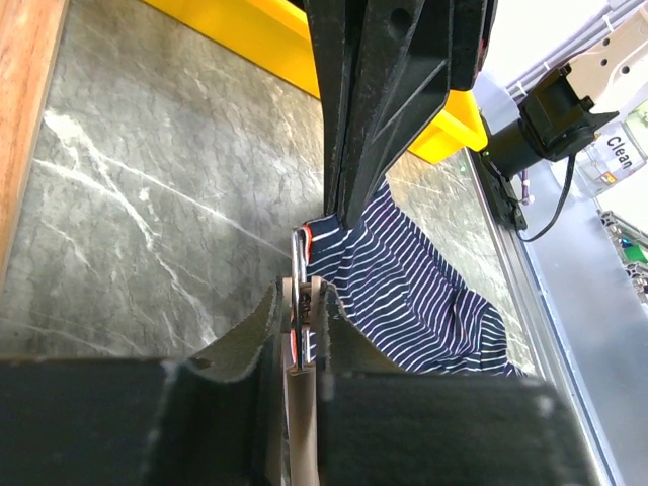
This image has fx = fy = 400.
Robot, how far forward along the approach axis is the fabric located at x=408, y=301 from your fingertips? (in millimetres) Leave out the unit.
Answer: 84
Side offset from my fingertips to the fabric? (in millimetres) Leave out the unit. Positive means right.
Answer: 72
